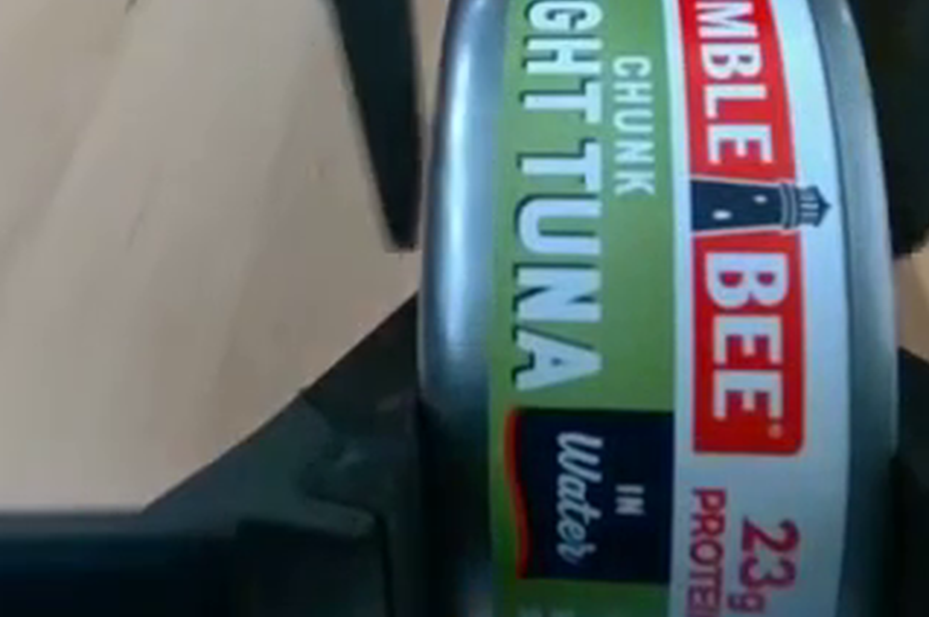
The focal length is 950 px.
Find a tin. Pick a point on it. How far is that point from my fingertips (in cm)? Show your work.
Where the fingertips would meet: pixel (583, 335), depth ≈ 10.9 cm
Tin: pixel (656, 263), depth ≈ 7.9 cm
Ahead = object depth - fingertip depth = 7.9 - 10.9 = -3.0 cm
Right of the fingertips ≈ 0.3 cm
Down from the fingertips ≈ -1.1 cm
Straight-line distance = sqrt(ahead^2 + right^2 + down^2) = sqrt((-3.0)^2 + 0.3^2 + (-1.1)^2) = 3.2 cm
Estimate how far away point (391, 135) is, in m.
0.121
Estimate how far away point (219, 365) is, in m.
0.207
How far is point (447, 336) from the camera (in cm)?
8.0
